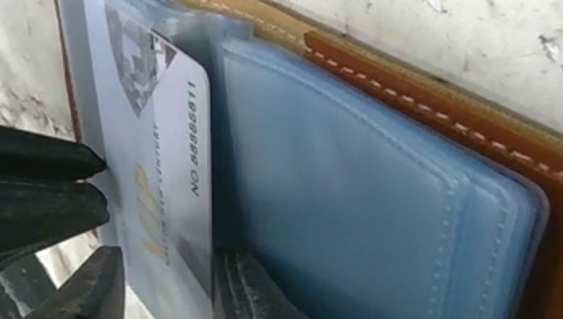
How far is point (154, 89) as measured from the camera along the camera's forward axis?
0.458 feet

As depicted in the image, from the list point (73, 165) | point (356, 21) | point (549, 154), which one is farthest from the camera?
point (73, 165)

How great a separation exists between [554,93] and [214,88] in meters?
0.060

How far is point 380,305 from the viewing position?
0.108 metres

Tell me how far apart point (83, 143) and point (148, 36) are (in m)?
0.064

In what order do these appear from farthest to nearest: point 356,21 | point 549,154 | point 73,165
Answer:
point 73,165
point 356,21
point 549,154

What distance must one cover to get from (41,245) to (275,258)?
0.256 feet

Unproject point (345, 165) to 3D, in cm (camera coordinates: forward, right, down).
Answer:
(10.5, 0.9, 0.1)

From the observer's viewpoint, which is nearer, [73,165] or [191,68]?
[191,68]

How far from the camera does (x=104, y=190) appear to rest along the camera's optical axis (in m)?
0.187

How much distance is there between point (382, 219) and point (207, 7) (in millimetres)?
57

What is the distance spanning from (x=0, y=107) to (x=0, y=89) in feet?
0.039

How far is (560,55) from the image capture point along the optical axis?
8.5cm

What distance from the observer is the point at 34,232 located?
171 millimetres

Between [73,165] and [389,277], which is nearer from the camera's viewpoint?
[389,277]

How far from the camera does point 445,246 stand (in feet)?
0.306

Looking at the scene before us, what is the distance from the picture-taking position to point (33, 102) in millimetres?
256

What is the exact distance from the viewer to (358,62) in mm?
106

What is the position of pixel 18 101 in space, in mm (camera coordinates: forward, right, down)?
(272, -106, -23)

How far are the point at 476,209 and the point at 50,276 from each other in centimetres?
27.6

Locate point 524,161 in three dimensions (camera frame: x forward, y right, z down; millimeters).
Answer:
(88, 29, 0)

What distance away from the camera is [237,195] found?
135 millimetres

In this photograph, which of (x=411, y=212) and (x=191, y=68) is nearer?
(x=411, y=212)
